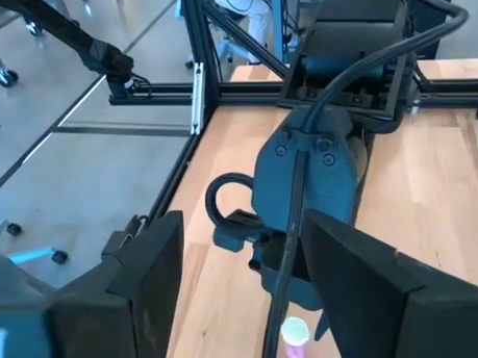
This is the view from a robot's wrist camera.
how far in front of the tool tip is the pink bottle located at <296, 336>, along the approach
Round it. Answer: Around 6 in.
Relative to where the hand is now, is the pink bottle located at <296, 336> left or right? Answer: Right.
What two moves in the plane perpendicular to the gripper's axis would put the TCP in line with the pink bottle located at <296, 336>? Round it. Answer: Right by 3 in, then down by 9 in.
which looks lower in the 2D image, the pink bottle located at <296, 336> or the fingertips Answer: The pink bottle located at <296, 336>.
